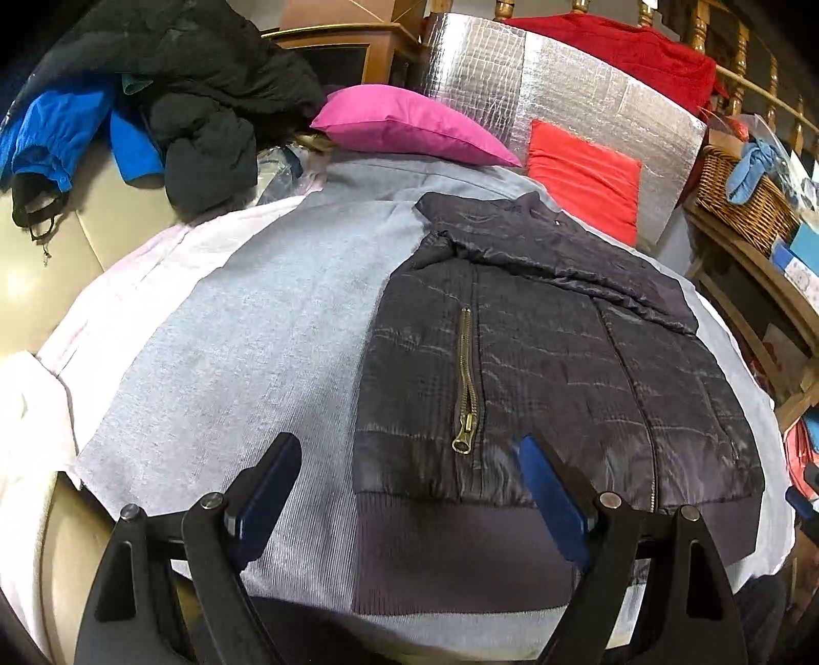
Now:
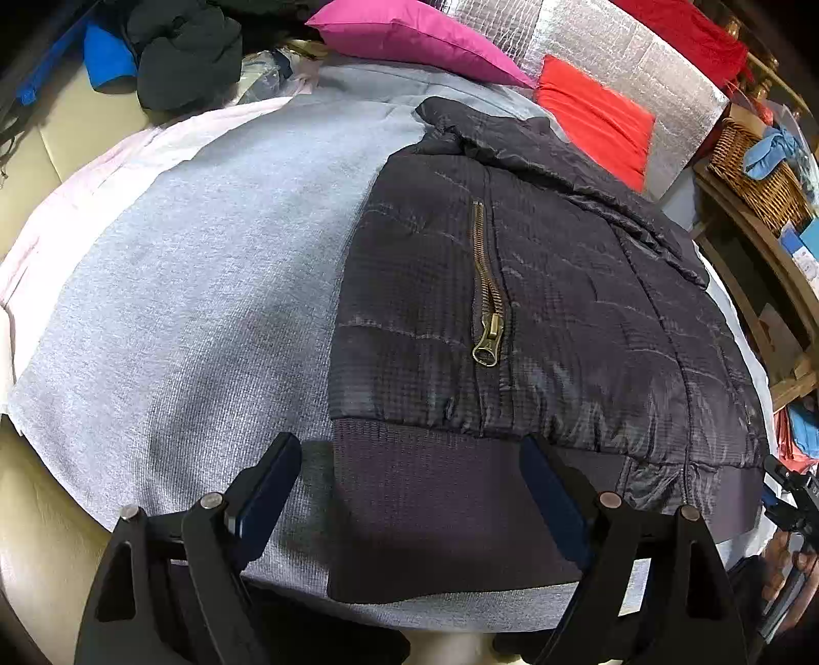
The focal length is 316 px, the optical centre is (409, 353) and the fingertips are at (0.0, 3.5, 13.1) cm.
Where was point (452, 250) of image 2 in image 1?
[441, 362]
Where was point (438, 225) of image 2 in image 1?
[430, 340]
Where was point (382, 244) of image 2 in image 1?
[386, 365]
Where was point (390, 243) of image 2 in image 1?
[392, 363]
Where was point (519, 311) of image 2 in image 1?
[491, 407]
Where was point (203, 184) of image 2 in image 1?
[239, 297]
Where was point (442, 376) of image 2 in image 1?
[428, 464]
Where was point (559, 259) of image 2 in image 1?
[535, 350]
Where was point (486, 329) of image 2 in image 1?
[462, 425]
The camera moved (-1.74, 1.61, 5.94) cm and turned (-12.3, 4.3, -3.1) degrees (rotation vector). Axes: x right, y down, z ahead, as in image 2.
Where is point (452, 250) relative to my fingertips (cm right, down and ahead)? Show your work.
Match in image 1: (441, 362)
Lens distortion: too large to triangulate
Depth by eye ≈ 16.9 cm
Right of the camera ≈ 2.4 cm
Down from the camera ≈ -5.8 cm
From the fingertips = (right, down, depth) − fingertips = (2.4, -5.8, 16.9) − (0.0, 3.5, 13.1) = (2.4, -9.3, 3.8) cm
If I closed now, would that point be between the fingertips? no
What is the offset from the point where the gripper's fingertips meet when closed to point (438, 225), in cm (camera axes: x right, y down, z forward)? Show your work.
Match in image 1: (430, 340)
Lens distortion: too large to triangulate
Depth by eye ≈ 17.9 cm
Right of the camera ≈ 1.8 cm
Down from the camera ≈ -7.7 cm
From the fingertips = (right, down, depth) − fingertips = (1.8, -7.7, 17.9) − (0.0, 3.5, 13.1) = (1.8, -11.2, 4.8) cm
If I closed now, would that point be between the fingertips? no
